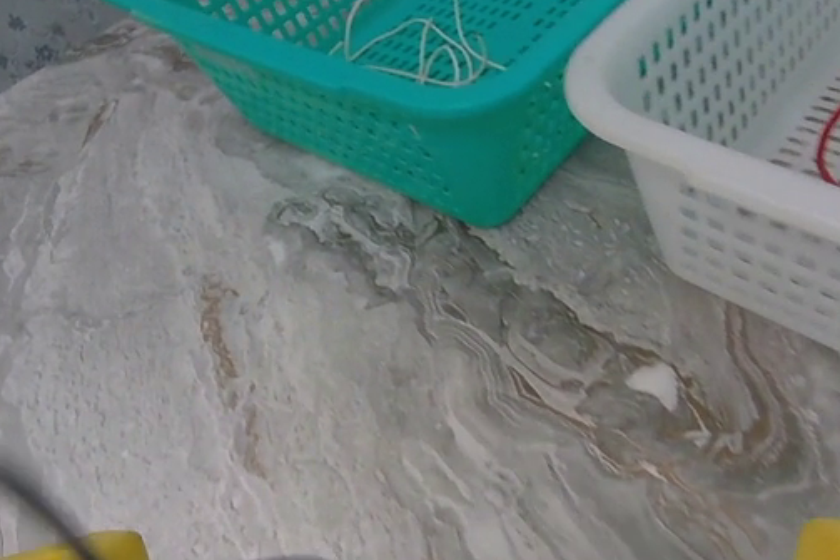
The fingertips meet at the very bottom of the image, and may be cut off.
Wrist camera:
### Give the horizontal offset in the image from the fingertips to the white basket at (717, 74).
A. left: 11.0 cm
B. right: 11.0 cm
B

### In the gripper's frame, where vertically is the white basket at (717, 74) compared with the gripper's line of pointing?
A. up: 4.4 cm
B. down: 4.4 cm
A

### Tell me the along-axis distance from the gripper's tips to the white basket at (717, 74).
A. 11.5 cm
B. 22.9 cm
B

